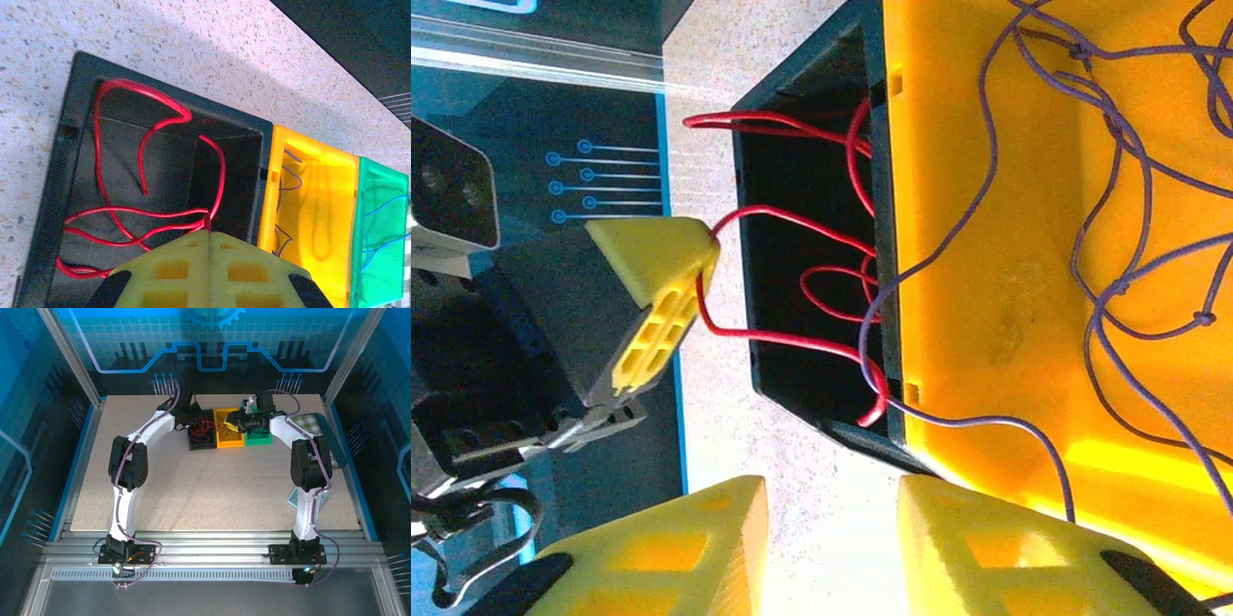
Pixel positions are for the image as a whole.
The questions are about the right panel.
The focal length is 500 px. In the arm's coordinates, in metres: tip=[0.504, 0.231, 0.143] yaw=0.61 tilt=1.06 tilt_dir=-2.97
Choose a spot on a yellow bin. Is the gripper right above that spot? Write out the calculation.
Yellow bin: pixel (988, 256)
Going straight down, the gripper lands at: (1168, 401)
Error right in the picture ≈ -0.030 m
Error up in the picture ≈ 0.046 m
Picture right, in the arm's axes = (cos(yaw), sin(yaw)) = (cos(0.61), sin(0.61)) = (0.820, 0.573)
Picture up, in the arm's axes = (-sin(yaw), cos(yaw)) = (-0.573, 0.820)
Move = error right * picture right + error up * picture up = -0.030 * (0.820, 0.573) + 0.046 * (-0.573, 0.820) = (-0.051, 0.021) m
Target = tip + move = (0.504, 0.231) + (-0.051, 0.021) = (0.453, 0.252) m
Distance to move = sqrt((-0.051)^2 + 0.021^2) = 0.055 m
Lined up (within 0.02 m)? 0.055 >= 0.02, so no
